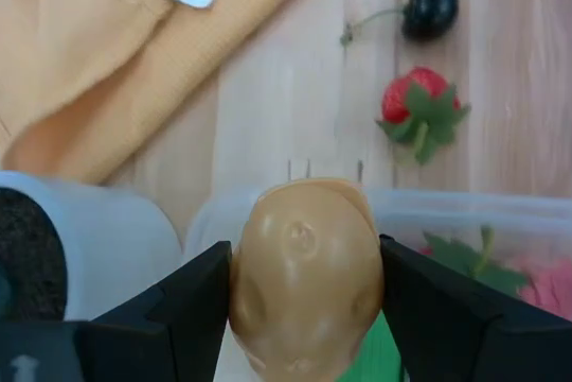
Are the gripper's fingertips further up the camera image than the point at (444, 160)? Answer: no
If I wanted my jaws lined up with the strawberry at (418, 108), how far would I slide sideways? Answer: 5.1 cm right
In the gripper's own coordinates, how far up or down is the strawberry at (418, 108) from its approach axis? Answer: 4.1 cm up
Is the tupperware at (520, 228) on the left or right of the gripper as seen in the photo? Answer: right
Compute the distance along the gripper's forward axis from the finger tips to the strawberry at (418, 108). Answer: about 4.8 cm
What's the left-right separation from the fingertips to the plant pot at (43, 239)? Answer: 9.7 cm left
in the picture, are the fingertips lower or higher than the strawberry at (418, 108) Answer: lower
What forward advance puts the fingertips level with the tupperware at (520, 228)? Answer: about 4.0 cm
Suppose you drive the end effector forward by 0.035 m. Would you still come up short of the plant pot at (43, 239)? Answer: no
